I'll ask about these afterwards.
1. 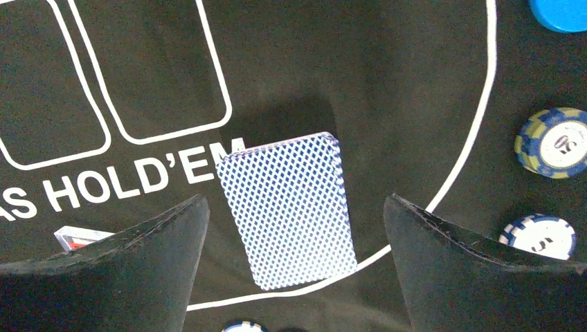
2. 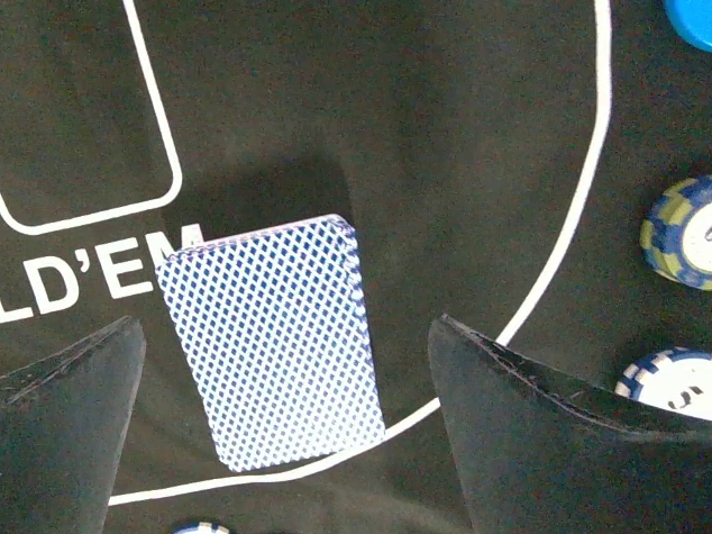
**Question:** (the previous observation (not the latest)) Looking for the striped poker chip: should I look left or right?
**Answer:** right

